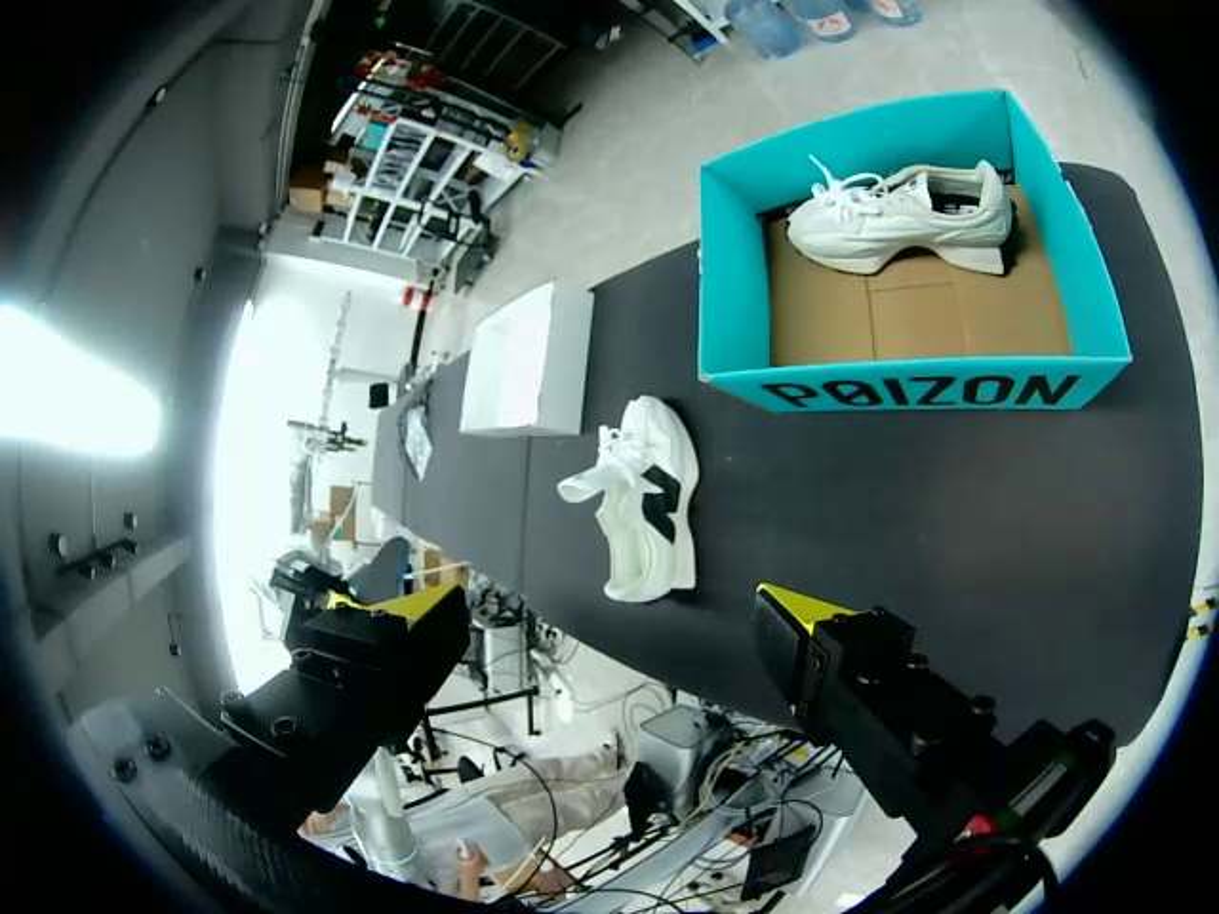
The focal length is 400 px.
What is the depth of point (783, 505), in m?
0.454
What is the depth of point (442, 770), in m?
2.022
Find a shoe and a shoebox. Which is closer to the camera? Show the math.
Shoe: at (639, 499), depth ≈ 51.1 cm
Shoebox: at (896, 391), depth ≈ 29.4 cm
Compare the depths: 29.4 < 51.1
Closer: shoebox
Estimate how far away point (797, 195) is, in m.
0.408
